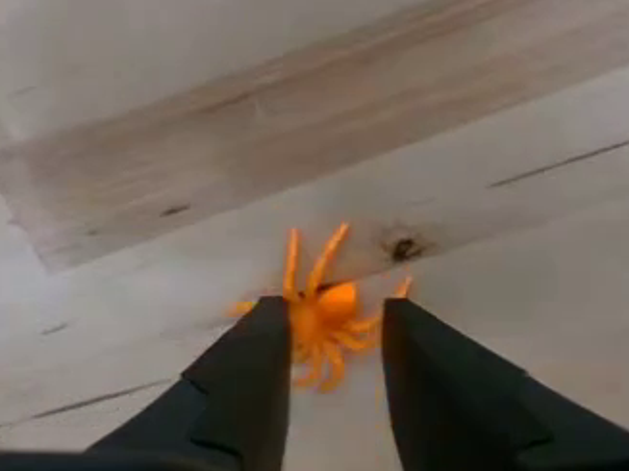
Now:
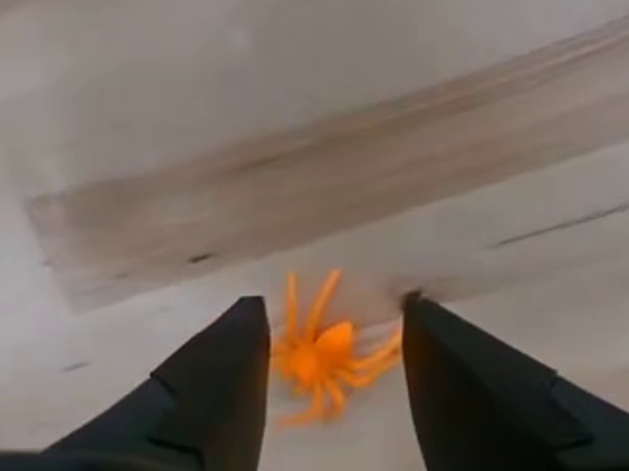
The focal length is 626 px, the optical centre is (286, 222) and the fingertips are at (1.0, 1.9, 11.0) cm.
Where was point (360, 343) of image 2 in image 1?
[361, 302]
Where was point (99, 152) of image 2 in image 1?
[59, 98]
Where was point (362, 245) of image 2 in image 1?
[347, 189]
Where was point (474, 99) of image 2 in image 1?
[458, 20]
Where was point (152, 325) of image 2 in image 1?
[131, 283]
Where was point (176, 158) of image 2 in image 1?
[141, 100]
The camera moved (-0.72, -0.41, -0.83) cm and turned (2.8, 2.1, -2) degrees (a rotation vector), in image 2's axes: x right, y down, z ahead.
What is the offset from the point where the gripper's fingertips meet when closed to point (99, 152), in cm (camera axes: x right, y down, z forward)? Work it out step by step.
In image 1: (59, 98)
Lens distortion: small
With the camera's turn undone = (59, 98) rotated by (-2.8, -2.1, 2) degrees = (39, 120)
Parallax in x = 39 - 99 = -60 px
Pixels from centre = 39 - 286 = -247 px
Depth = (focal length * move right - pixels from centre * move ahead) / parallax = (626 * (-0.72) - (-247) * (-0.83)) / (-60) = (-450.72 - 205.01) / (-60) = -655.73 / (-60) = 10.9 cm
Right of the camera = (x - centre x) * depth / focal length = (99 - 286) * 10.9 / 626 = -3.3 cm
Down from the camera = (y - centre y) * depth / focal length = (152 - 222) * 10.9 / 626 = -1.2 cm
Offset = (right, down, depth) - fingertips = (-3.3, -1.2, 10.9) - (1.0, 1.9, 11.0) = (-4.3, -3.1, -0.1) cm
Between the fingers? no
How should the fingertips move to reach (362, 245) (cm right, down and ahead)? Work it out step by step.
In image 1: (347, 189)
Lens distortion: small
With the camera's turn undone = (347, 189) rotated by (-2.8, -2.1, 2) degrees = (324, 221)
Parallax in x = 324 - 362 = -38 px
Pixels from centre = 324 - 286 = 38 px
Depth = (focal length * move right - pixels from centre * move ahead) / parallax = (626 * (-0.72) - 38 * (-0.83)) / (-38) = (-450.72 - (-31.54)) / (-38) = -419.18 / (-38) = 11.0 cm
Right of the camera = (x - centre x) * depth / focal length = (362 - 286) * 11.0 / 626 = 1.3 cm
Down from the camera = (y - centre y) * depth / focal length = (245 - 222) * 11.0 / 626 = 0.4 cm
Offset = (right, down, depth) - fingertips = (1.3, 0.4, 11.0) - (1.0, 1.9, 11.0) = (0.3, -1.5, 0.0) cm
Between the fingers? maybe
